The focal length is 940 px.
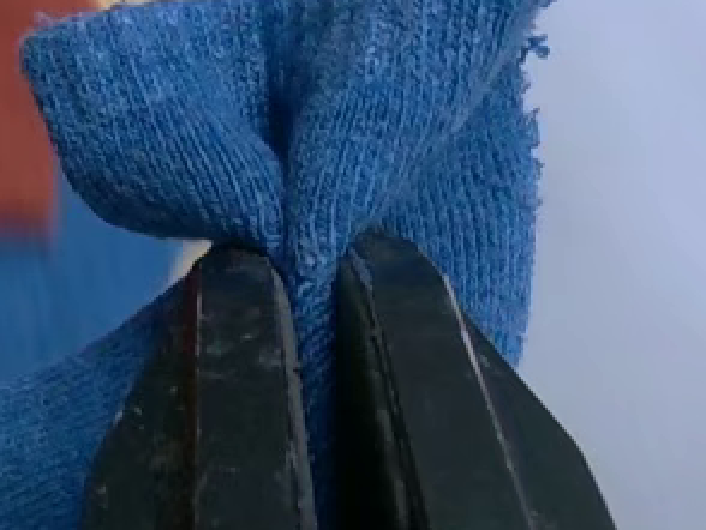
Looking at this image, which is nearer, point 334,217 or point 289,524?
point 289,524

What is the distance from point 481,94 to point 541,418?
0.044 m

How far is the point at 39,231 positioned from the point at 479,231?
0.146 m

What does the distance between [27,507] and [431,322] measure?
0.139ft

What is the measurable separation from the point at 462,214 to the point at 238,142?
0.028 meters

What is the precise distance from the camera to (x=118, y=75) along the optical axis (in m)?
0.097

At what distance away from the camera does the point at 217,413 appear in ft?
0.224

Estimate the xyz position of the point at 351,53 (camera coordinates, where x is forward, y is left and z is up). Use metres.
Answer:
(0.098, 0.000, 0.022)

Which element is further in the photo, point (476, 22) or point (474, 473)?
point (476, 22)

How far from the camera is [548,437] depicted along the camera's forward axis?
0.072 metres

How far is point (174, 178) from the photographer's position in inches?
3.73

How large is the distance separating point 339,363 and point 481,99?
39mm

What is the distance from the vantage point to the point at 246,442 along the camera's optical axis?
0.066m

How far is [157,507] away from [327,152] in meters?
0.042

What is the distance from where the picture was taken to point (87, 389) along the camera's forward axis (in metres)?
0.096

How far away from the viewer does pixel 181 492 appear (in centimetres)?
6.5

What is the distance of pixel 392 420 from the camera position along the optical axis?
71 millimetres

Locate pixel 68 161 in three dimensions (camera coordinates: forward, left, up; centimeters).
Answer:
(9.7, 3.0, 1.1)

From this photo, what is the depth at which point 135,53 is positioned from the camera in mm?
98

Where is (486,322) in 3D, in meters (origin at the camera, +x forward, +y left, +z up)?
(0.109, -0.015, -0.006)
